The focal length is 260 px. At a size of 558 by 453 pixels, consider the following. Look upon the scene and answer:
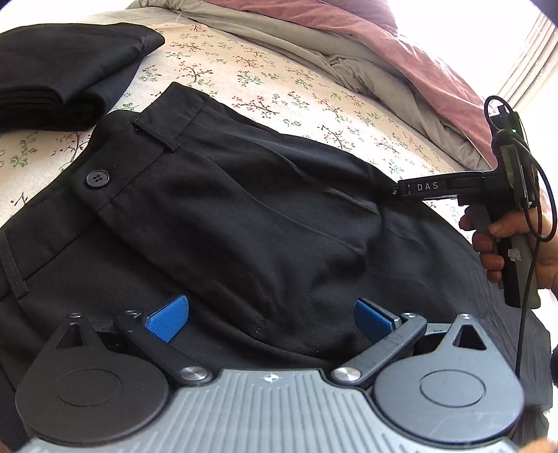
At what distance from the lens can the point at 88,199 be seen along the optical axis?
0.425ft

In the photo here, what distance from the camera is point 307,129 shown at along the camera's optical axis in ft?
0.969

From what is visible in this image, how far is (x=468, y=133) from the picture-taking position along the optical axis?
1.501 feet

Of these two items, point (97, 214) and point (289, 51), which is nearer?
point (97, 214)

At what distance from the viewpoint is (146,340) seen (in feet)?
0.240

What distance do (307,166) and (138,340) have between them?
0.206m

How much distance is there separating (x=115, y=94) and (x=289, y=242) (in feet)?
0.737

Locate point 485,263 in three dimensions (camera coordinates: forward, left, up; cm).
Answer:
(19.9, -22.5, -2.8)

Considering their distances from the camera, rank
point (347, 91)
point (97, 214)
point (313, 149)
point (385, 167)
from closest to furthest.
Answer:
point (97, 214) → point (313, 149) → point (385, 167) → point (347, 91)

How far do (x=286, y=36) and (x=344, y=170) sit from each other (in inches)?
17.82

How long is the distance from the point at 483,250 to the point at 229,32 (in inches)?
25.52

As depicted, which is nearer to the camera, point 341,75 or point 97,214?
point 97,214

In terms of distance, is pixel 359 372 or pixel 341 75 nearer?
pixel 359 372

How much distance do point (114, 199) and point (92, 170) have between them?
0.099 feet

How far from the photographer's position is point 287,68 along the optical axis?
0.406m

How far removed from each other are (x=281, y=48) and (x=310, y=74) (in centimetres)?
12.7

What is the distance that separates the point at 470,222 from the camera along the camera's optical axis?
21.5cm

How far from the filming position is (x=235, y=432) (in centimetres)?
4.1

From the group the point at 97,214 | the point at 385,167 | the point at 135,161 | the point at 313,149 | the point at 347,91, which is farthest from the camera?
the point at 347,91

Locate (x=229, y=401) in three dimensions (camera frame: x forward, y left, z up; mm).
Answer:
(50, 9, -38)

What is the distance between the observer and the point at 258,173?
19.7cm

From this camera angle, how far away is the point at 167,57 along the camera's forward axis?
0.974 feet

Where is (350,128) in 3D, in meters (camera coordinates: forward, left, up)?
(0.343, -0.118, 0.161)
